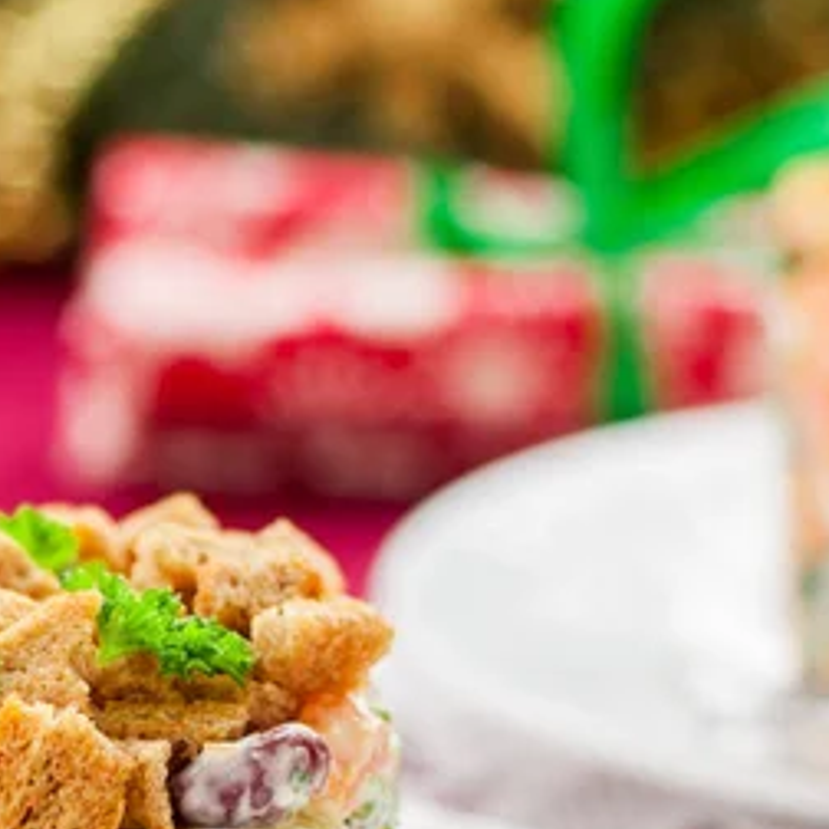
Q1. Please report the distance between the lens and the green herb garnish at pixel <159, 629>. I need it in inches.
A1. 18.8

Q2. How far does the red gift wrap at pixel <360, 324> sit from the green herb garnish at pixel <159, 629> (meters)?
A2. 0.336

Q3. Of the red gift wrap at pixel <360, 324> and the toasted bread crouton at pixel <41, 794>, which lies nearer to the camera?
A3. toasted bread crouton

